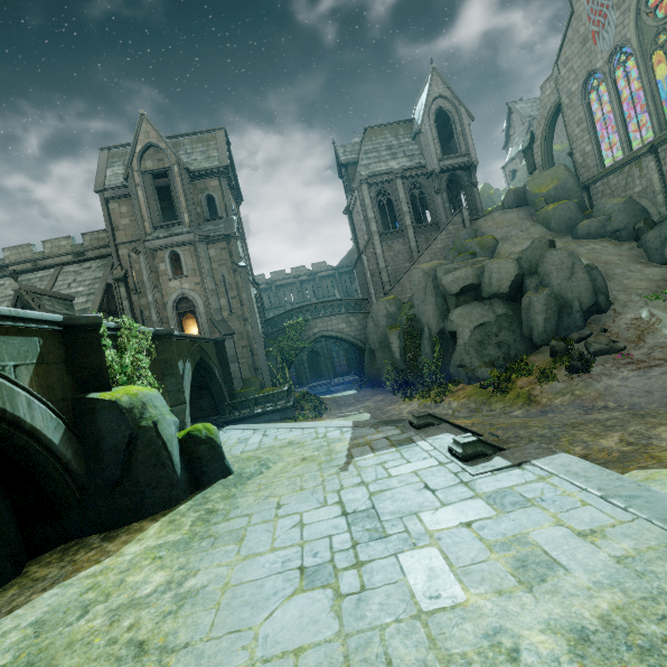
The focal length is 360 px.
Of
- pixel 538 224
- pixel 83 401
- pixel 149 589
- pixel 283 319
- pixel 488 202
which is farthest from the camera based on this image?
pixel 488 202

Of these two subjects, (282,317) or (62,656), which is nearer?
(62,656)

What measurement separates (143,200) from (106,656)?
88.9 feet

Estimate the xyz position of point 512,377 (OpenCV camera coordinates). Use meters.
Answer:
(8.45, 2.10, 17.01)

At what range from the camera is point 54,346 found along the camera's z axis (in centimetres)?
813

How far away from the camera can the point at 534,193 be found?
93.7ft

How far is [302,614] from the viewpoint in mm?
4092

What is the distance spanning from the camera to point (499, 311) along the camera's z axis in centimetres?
2001

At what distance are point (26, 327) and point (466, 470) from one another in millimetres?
9381

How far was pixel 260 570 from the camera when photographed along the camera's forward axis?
5137mm

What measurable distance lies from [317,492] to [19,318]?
699cm

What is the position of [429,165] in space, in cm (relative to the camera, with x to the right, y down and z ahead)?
(885, -1559, 3336)

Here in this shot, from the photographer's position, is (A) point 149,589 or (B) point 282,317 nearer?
(A) point 149,589

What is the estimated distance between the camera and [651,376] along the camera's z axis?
13360mm

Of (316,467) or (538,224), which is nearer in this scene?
(316,467)

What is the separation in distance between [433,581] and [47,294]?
89.7 feet

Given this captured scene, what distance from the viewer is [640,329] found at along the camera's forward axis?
1571 cm

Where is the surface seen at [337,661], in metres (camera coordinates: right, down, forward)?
(0.04, 3.13, 3.38)

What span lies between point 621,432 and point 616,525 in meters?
6.18

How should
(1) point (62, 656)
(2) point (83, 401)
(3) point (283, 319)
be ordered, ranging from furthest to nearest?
(3) point (283, 319)
(2) point (83, 401)
(1) point (62, 656)

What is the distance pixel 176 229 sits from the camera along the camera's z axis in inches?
999

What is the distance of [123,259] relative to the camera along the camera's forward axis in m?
26.9

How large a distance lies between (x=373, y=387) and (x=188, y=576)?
24.5 meters
